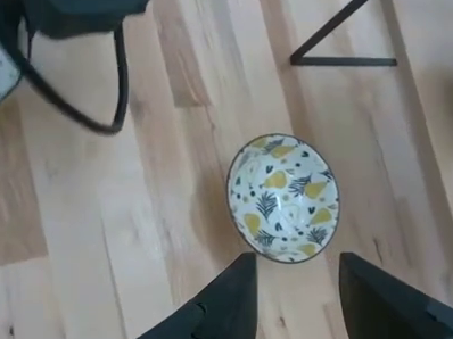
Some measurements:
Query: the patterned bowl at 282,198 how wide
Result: approx. 11.0 cm
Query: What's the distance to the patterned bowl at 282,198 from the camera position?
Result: approx. 38.9 cm
